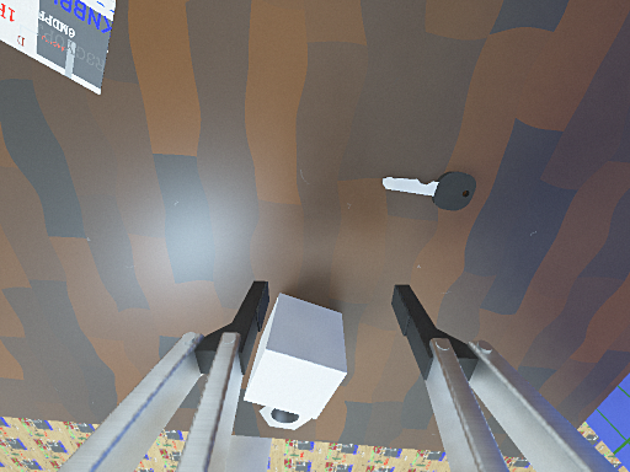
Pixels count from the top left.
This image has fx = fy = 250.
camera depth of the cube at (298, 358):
139 millimetres.
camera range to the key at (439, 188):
142 millimetres.
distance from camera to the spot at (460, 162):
139 millimetres.
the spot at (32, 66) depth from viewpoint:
125 millimetres.
